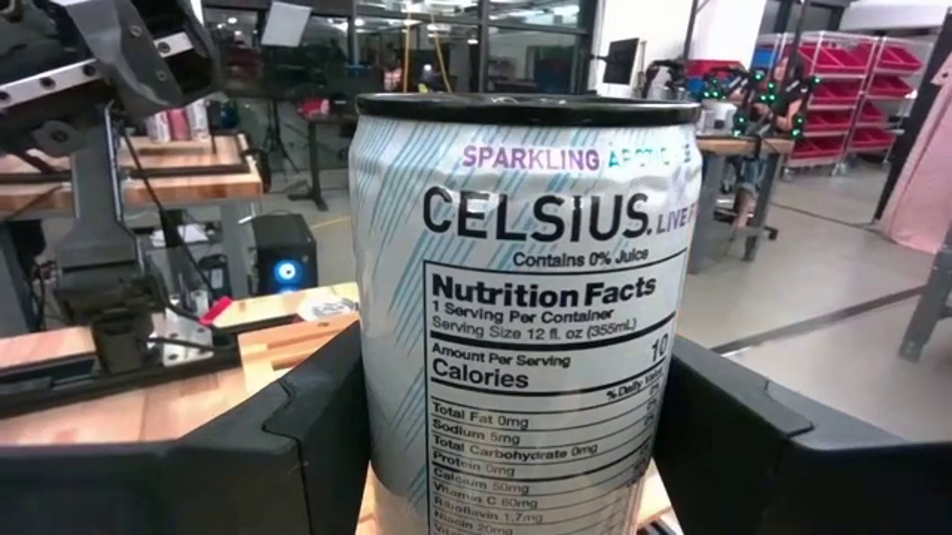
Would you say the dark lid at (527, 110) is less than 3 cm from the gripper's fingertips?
No
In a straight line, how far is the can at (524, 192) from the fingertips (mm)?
The gap is 55 mm.
